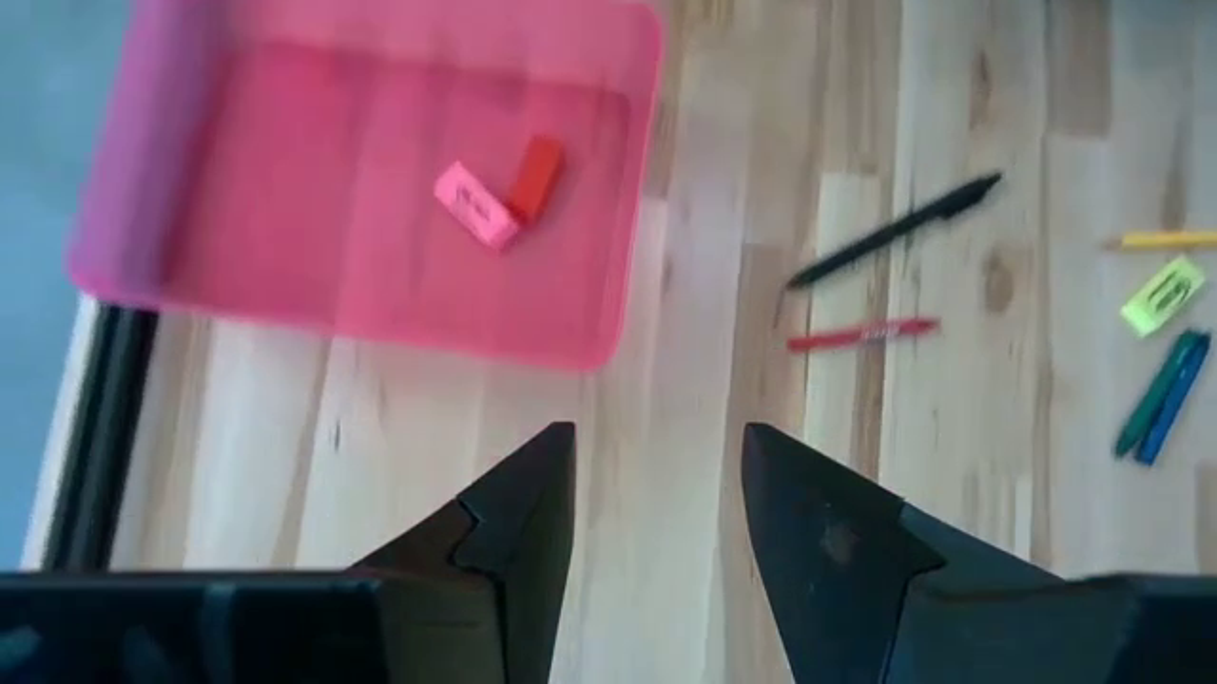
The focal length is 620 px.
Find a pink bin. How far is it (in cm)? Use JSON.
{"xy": [301, 107], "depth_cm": 35.1}
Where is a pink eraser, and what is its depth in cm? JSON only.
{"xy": [463, 192], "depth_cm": 34.4}
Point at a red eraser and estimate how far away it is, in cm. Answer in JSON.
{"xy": [542, 154], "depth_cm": 34.7}
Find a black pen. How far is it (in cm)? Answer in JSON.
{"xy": [970, 192], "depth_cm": 35.7}
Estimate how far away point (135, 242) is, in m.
0.311
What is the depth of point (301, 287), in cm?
33.9
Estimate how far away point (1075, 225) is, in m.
0.360
